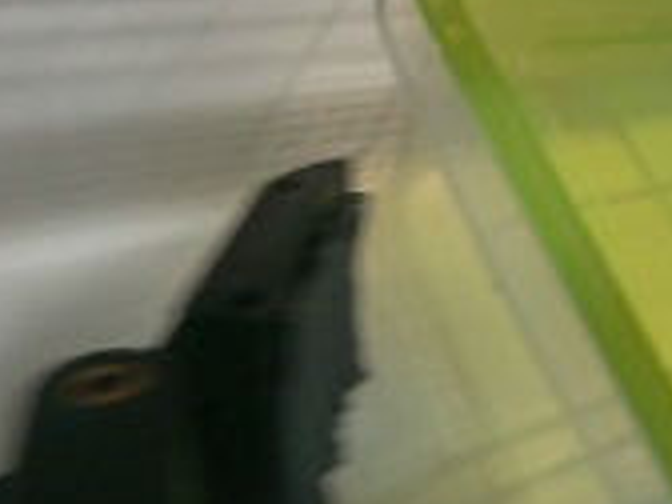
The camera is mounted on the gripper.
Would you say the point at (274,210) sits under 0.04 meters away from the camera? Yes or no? No.
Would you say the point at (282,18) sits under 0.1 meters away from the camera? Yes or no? No.
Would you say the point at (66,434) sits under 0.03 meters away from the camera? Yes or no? No.
